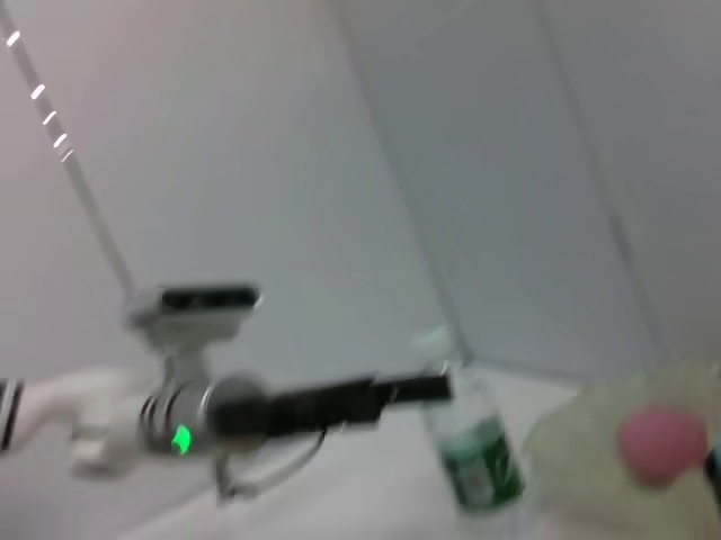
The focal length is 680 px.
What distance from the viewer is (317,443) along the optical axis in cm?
82.4

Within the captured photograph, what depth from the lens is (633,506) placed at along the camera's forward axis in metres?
0.462

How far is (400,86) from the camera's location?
0.892 m

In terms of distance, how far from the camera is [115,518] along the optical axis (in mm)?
842

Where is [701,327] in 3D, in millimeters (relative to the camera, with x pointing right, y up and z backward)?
(292, -49, -604)

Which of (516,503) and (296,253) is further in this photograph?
(296,253)

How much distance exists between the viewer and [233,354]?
904mm

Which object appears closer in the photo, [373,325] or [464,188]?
[464,188]

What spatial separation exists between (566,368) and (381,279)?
0.966 ft

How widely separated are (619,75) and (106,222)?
0.603 metres

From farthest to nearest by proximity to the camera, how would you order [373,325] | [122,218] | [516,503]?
[373,325] → [122,218] → [516,503]

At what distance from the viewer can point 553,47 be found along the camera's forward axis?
62.5 cm

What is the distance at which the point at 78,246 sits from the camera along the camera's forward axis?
0.829 meters

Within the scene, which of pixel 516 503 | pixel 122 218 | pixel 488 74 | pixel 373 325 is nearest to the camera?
pixel 516 503

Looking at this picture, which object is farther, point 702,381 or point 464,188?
point 464,188

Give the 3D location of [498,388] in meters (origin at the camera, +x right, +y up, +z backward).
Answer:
(0.166, -0.149, -0.867)

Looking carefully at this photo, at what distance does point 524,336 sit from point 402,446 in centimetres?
21.2

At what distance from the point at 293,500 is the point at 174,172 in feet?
1.410

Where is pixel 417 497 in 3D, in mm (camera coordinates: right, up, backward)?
(48, -219, -664)

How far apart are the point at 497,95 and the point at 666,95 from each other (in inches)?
8.37

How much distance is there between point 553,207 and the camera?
2.340 feet

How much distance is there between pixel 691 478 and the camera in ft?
1.434

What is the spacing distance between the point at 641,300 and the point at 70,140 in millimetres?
668
